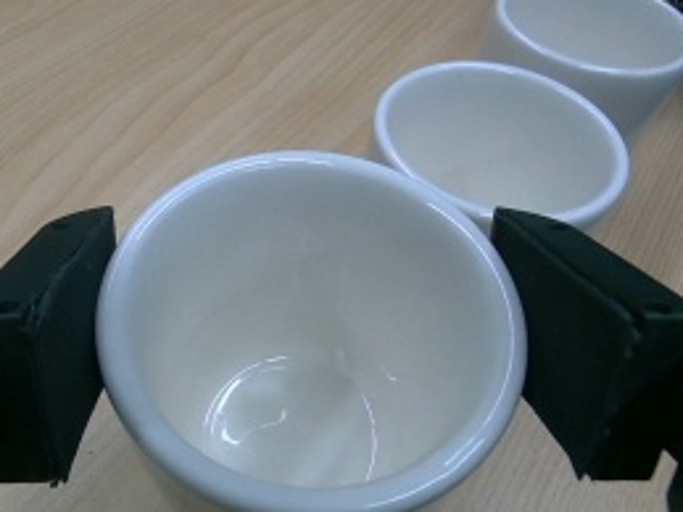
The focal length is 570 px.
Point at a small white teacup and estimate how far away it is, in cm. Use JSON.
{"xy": [489, 130], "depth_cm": 16.7}
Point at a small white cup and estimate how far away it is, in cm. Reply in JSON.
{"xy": [309, 333], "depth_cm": 13.6}
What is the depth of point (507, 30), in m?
0.177
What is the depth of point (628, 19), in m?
0.191
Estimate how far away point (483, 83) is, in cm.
16.2
